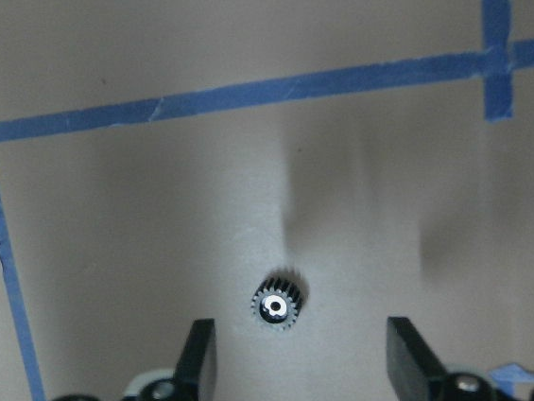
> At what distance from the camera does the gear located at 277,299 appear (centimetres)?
19.8 cm
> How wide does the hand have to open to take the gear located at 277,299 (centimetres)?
2.1 cm
